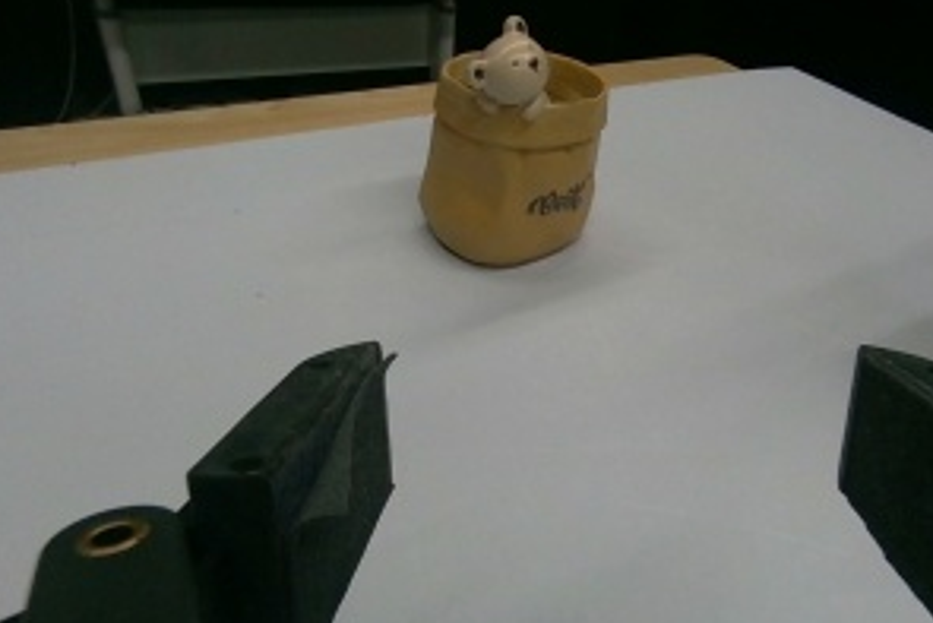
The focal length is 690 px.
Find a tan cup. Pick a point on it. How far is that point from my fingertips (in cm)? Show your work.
Where the fingertips would meet: pixel (609, 403), depth ≈ 11.4 cm
Tan cup: pixel (510, 181), depth ≈ 29.8 cm
Ahead = object depth − fingertip depth = 29.8 − 11.4 = 18.4 cm
Right of the fingertips ≈ -2.7 cm
Down from the fingertips ≈ -8.4 cm
Straight-line distance = √(ahead² + right² + down²) = √(18.4² + (-2.7)² + (-8.4)²) = 20.4 cm
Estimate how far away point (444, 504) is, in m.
0.222
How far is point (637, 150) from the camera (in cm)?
45.7
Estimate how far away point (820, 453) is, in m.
0.264
